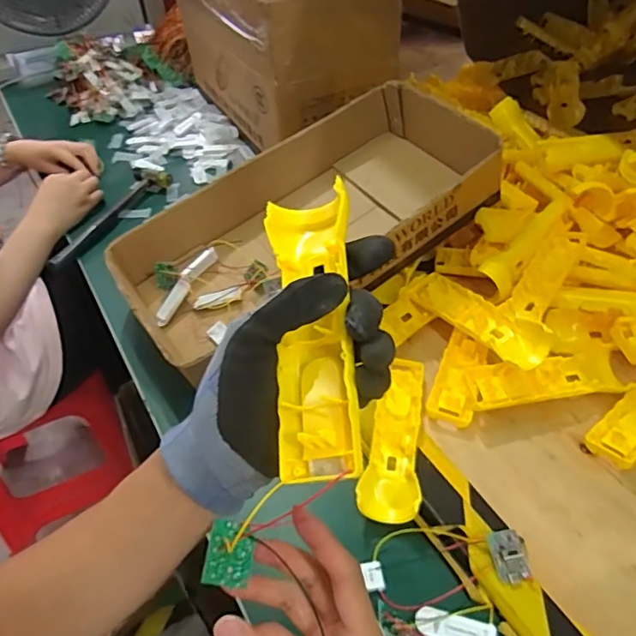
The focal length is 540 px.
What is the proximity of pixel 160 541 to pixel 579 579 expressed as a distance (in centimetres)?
31.4

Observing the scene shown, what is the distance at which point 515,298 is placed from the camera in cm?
57.8

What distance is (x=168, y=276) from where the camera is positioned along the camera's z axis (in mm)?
634

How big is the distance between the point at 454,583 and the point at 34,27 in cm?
133.9

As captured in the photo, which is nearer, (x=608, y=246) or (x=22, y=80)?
(x=608, y=246)

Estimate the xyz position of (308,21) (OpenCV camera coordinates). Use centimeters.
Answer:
(-1.2, -37.1, 67.4)

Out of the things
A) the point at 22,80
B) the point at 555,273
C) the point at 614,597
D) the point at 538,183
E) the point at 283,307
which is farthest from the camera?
the point at 22,80

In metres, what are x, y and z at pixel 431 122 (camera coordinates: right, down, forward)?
(0.143, -0.246, 0.680)

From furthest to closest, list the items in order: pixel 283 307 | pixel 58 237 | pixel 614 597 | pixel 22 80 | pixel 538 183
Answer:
1. pixel 22 80
2. pixel 58 237
3. pixel 538 183
4. pixel 614 597
5. pixel 283 307

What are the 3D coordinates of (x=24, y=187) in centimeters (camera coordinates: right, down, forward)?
(-54.6, -24.3, 100.6)

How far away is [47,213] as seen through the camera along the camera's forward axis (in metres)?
0.765

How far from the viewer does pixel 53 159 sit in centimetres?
86.2

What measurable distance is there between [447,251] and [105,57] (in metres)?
0.838

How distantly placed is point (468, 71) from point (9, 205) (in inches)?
34.13

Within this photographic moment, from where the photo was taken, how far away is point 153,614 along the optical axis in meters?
1.097

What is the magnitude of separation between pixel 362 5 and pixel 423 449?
0.556 meters

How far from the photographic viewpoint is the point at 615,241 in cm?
62.8

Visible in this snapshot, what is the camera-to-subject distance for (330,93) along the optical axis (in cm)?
76.4

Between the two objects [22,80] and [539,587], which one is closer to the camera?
[539,587]

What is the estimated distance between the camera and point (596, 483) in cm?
46.5

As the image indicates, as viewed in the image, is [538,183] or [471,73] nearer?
[538,183]

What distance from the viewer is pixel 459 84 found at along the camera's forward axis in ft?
3.237

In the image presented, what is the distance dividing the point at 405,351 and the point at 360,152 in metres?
0.298
